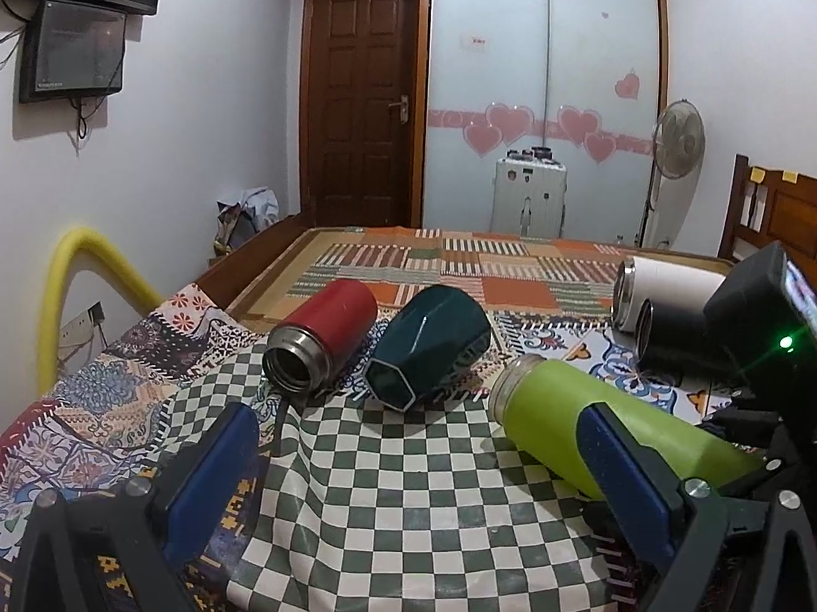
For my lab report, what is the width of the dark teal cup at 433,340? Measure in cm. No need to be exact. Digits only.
6

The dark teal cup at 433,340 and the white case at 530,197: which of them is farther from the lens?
white case

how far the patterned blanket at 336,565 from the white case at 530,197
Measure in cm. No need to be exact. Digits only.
186

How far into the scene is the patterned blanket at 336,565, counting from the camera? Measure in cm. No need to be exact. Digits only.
15

